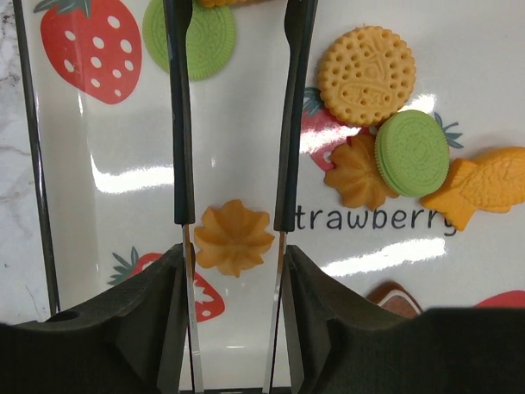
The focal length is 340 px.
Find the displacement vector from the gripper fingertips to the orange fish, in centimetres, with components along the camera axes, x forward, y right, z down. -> [2.4, 12.8, -3.2]
